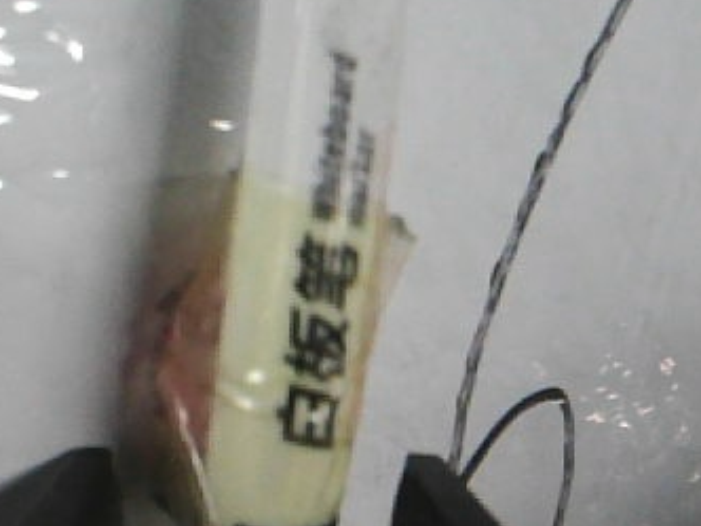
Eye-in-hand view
range to the whiteboard marker at (311, 315): 10.2 cm
the surface at (321, 5) depth (from camera): 9.5 cm
the surface at (501, 512) depth from viewpoint: 9.9 cm
